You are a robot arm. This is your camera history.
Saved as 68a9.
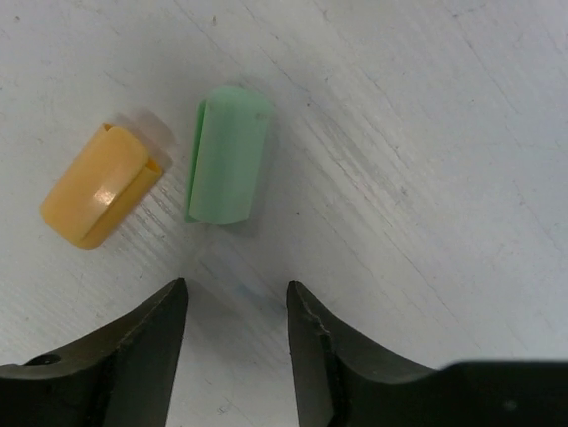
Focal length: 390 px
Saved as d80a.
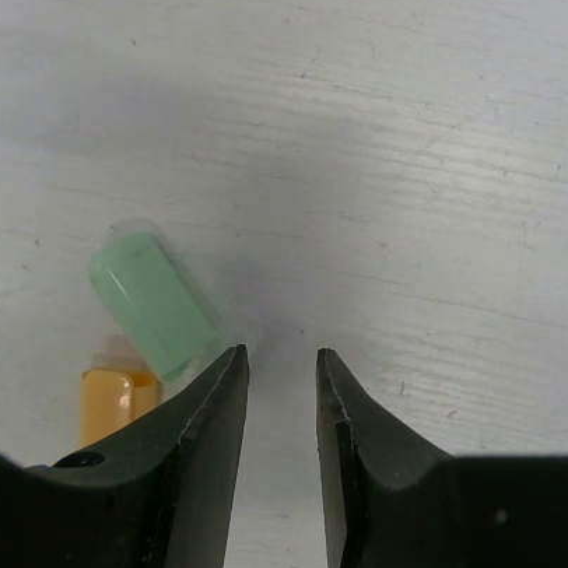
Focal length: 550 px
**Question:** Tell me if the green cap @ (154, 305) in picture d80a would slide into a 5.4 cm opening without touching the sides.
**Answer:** yep

